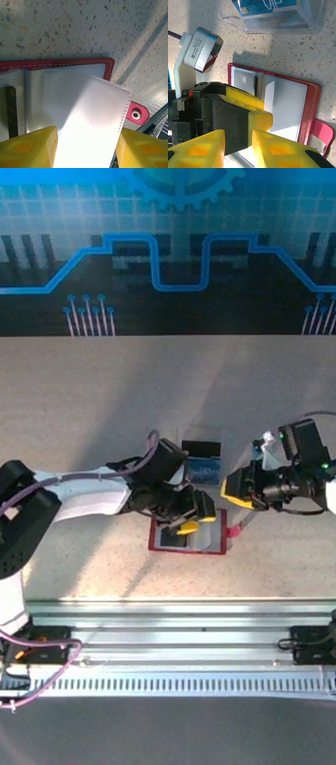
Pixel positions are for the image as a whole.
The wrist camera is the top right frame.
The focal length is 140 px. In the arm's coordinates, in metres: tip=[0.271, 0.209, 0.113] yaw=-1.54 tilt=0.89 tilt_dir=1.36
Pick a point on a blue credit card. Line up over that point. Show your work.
Blue credit card: pixel (267, 7)
Where the gripper would land: (304, 100)
Error right in the image: about -0.040 m
Error up in the image: about 0.098 m
Image right, in the arm's axes = (cos(yaw), sin(yaw)) = (cos(-1.54), sin(-1.54)) = (0.031, -1.000)
Image up, in the arm's axes = (-sin(yaw), cos(yaw)) = (1.000, 0.031)
Move = error right * image right + error up * image up = -0.040 * (0.031, -1.000) + 0.098 * (1.000, 0.031) = (0.097, 0.043) m
New position = tip + move = (0.271, 0.209) + (0.097, 0.043) = (0.368, 0.252) m
Length of the move = sqrt(0.097^2 + 0.043^2) = 0.106 m
Lined up to begin with (within 0.02 m)? 0.106 >= 0.02, so no
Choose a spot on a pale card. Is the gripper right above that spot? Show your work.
Pale card: pixel (243, 81)
Where the gripper would land: (304, 100)
Error right in the image: about -0.099 m
Error up in the image: about 0.005 m
Image right, in the arm's axes = (cos(yaw), sin(yaw)) = (cos(-1.54), sin(-1.54)) = (0.031, -1.000)
Image up, in the arm's axes = (-sin(yaw), cos(yaw)) = (1.000, 0.031)
Move = error right * image right + error up * image up = -0.099 * (0.031, -1.000) + 0.005 * (1.000, 0.031) = (0.002, 0.099) m
New position = tip + move = (0.271, 0.209) + (0.002, 0.099) = (0.273, 0.308) m
Length of the move = sqrt(0.002^2 + 0.099^2) = 0.099 m
Lined up (within 0.02 m)? 0.099 >= 0.02, so no
